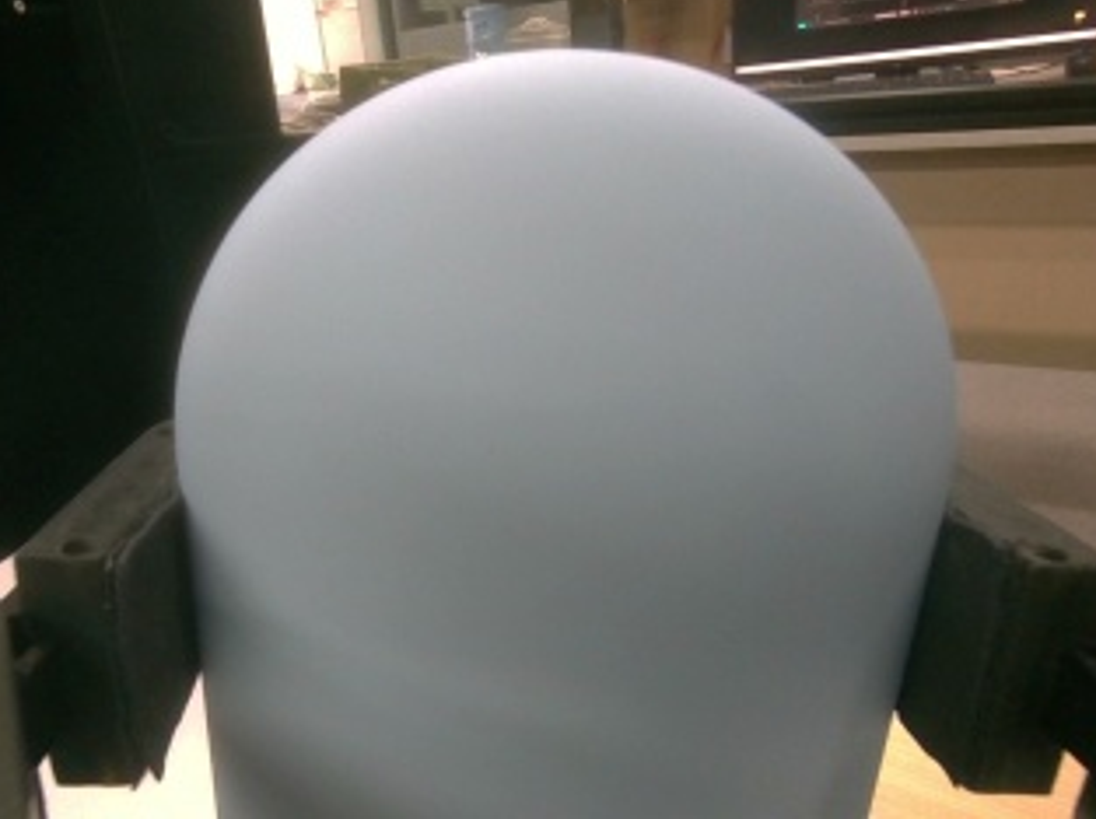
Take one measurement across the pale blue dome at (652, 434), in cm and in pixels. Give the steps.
Real span ≈ 7.6 cm
Edges: (176, 434), (954, 434)
Span in the image = 954 - 176 = 778 px
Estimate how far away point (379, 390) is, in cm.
6.6
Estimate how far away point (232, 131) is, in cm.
123.9
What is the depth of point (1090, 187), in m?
1.133
